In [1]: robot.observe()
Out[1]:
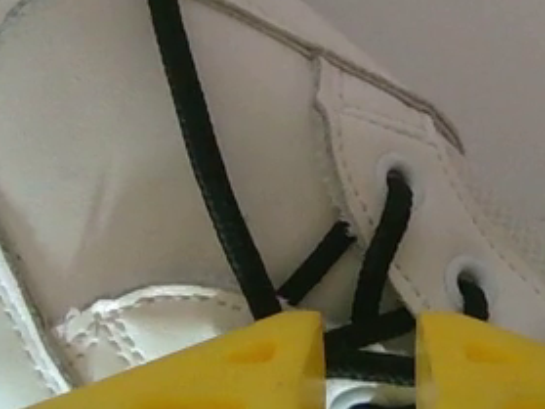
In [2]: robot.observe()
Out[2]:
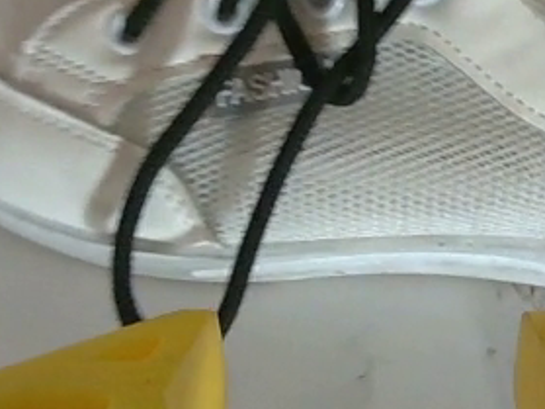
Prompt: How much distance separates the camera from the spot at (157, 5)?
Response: 15.0 cm.

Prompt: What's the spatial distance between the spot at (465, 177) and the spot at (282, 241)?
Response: 4.0 cm.

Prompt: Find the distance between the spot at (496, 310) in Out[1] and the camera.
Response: 11.6 cm.

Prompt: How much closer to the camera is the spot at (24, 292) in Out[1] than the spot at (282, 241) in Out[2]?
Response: 5.3 cm.

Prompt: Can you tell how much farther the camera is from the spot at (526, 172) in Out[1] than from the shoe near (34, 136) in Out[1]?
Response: 8.5 cm.

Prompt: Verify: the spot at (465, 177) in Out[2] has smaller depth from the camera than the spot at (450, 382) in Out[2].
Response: Yes.

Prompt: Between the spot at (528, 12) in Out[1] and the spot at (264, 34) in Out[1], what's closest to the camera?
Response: The spot at (264, 34) in Out[1].

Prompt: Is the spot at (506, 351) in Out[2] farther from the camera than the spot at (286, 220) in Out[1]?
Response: Yes.

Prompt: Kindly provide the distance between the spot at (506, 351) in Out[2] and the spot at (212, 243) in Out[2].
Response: 7.4 cm.

